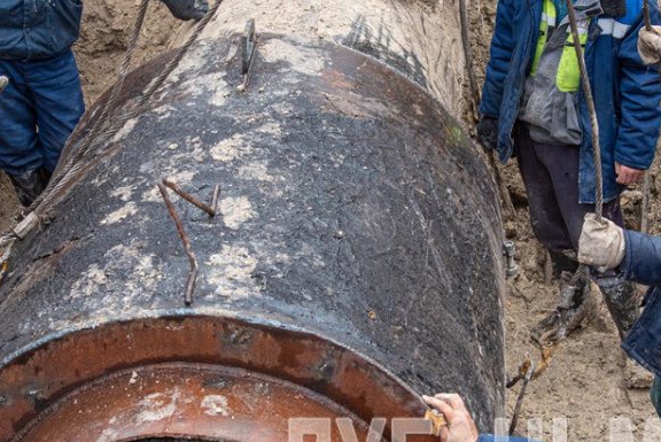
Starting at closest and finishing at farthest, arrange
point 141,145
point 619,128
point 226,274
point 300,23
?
point 226,274 < point 141,145 < point 300,23 < point 619,128

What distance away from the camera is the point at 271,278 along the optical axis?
2.82 metres

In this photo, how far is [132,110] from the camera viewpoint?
3579 mm

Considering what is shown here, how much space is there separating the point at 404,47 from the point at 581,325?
2081 millimetres

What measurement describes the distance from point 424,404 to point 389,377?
0.36 feet

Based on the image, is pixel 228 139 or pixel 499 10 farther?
pixel 499 10

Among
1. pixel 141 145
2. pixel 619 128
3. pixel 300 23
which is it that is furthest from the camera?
pixel 619 128

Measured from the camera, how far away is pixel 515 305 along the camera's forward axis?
583 centimetres

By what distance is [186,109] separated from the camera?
134 inches

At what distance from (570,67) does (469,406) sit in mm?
2299

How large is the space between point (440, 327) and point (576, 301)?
268 cm

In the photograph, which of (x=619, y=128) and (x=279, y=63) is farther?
(x=619, y=128)

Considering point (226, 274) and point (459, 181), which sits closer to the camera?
point (226, 274)

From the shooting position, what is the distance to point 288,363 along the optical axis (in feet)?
8.94

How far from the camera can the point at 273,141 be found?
3212 millimetres

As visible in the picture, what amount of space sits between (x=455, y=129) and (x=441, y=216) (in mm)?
526

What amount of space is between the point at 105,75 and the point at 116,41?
17cm

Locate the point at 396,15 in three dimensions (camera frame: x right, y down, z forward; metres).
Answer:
(0.23, -0.71, 4.29)

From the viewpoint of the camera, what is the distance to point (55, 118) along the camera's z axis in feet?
17.3

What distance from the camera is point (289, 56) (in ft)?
11.8

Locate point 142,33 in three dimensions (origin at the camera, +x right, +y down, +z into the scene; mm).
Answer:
(-871, -868, 5730)

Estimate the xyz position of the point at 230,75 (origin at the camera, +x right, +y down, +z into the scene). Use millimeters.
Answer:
(-286, -415, 3517)

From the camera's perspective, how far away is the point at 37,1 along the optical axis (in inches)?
197
